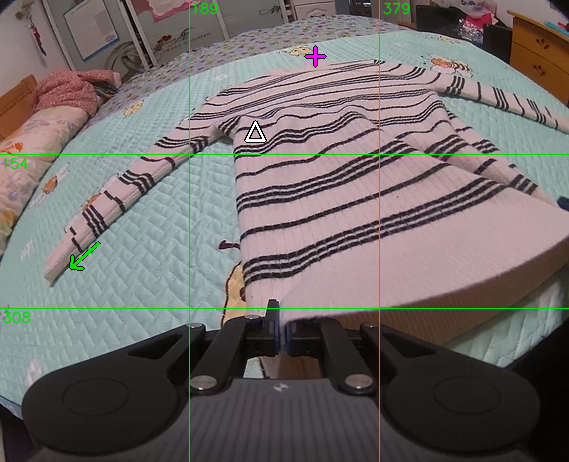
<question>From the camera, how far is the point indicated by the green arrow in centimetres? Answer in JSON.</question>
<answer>{"result_cm": 29.7}</answer>
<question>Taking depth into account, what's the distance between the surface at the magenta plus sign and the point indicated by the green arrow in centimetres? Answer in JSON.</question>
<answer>{"result_cm": 74.8}</answer>
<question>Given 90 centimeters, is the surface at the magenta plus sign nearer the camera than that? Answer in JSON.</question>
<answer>{"result": true}</answer>
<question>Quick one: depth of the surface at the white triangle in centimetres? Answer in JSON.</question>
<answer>{"result_cm": 33.3}</answer>
